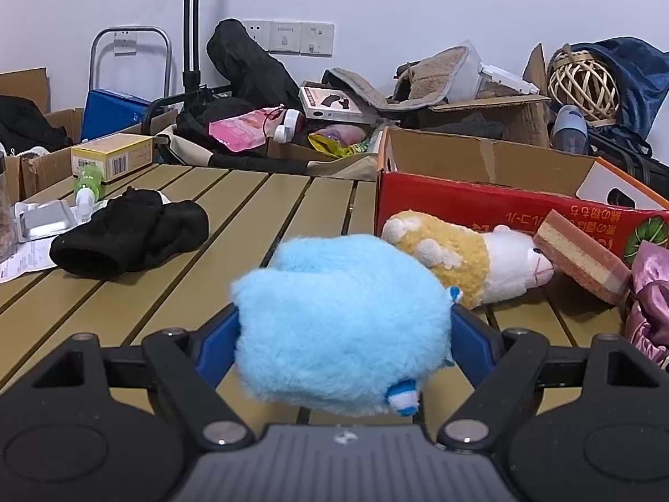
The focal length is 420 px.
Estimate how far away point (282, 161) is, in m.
0.62
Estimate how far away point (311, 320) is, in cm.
12.8
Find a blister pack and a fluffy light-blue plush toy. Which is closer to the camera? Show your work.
Blister pack: at (45, 221), depth ≈ 35.0 cm
Fluffy light-blue plush toy: at (344, 322), depth ≈ 12.8 cm
Compare the depths: 12.8 < 35.0
Answer: fluffy light-blue plush toy
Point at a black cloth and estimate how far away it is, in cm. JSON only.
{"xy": [128, 238], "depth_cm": 28.9}
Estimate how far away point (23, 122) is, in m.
0.83
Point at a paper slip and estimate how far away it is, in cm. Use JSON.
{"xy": [26, 263], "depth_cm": 28.2}
